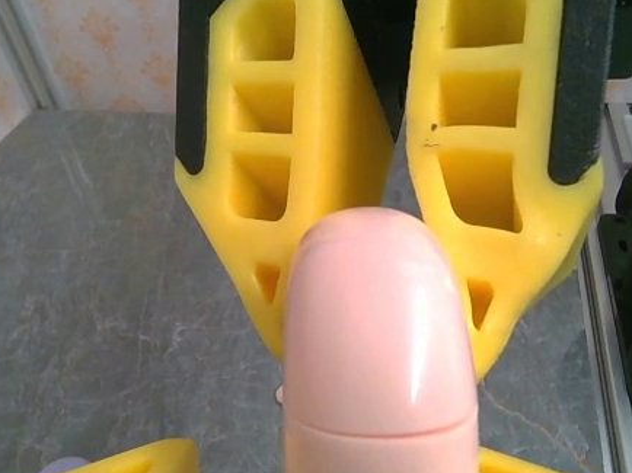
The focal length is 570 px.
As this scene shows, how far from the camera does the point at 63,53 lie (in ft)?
2.638

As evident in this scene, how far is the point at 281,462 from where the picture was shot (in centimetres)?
39.4

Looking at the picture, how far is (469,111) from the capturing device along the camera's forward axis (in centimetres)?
8.5

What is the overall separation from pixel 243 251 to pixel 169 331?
424 millimetres

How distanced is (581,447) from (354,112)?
369 mm

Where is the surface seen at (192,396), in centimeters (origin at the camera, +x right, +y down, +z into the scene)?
(-9.6, 12.5, 43.9)

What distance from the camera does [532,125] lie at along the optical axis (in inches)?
2.96

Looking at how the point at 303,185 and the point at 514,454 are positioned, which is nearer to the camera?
the point at 303,185

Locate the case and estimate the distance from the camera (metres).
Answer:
(380,399), 0.055 metres

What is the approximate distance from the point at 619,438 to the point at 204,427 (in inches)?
11.47

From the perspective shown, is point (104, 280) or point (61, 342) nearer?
point (61, 342)

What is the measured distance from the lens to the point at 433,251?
64 millimetres

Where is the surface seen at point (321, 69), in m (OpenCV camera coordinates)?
(0.001, -0.025, 0.086)

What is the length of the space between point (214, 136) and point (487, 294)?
0.158ft

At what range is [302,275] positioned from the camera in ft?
0.209

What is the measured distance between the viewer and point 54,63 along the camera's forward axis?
0.819 meters

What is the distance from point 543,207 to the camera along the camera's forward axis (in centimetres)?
7.5

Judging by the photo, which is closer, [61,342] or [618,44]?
[618,44]
